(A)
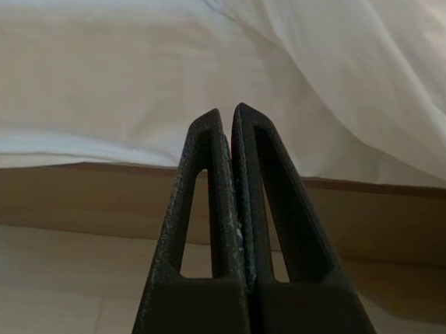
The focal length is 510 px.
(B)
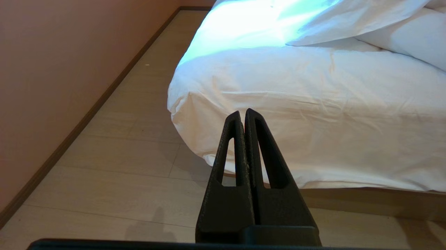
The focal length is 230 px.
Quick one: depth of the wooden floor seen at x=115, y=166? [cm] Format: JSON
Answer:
{"answer_cm": 103.3}
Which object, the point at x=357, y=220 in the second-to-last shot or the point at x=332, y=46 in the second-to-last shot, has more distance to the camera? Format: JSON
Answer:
{"answer": "point at x=357, y=220 in the second-to-last shot"}
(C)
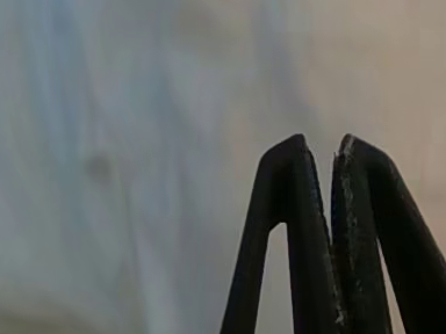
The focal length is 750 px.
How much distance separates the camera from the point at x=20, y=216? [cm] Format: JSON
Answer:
{"answer_cm": 44.9}
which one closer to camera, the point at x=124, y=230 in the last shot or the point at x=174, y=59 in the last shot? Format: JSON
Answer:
{"answer": "point at x=174, y=59 in the last shot"}
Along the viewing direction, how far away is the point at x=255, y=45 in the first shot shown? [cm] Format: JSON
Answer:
{"answer_cm": 60.0}
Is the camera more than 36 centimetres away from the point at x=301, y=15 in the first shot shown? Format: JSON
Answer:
{"answer": true}
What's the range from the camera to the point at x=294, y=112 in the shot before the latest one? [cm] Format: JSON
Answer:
{"answer_cm": 51.3}
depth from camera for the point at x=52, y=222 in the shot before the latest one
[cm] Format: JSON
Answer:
{"answer_cm": 86.8}
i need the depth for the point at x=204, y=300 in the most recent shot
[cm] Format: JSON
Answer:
{"answer_cm": 27.0}
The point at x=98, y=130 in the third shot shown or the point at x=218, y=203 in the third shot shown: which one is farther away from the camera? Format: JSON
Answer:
{"answer": "point at x=98, y=130 in the third shot shown"}
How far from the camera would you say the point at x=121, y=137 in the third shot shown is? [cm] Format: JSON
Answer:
{"answer_cm": 31.9}
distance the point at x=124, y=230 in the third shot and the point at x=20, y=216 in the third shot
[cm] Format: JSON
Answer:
{"answer_cm": 13.2}
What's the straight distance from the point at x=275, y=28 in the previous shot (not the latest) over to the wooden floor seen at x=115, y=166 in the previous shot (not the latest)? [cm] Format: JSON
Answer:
{"answer_cm": 88.7}
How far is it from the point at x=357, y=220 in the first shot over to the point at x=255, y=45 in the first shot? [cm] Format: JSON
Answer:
{"answer_cm": 42.1}
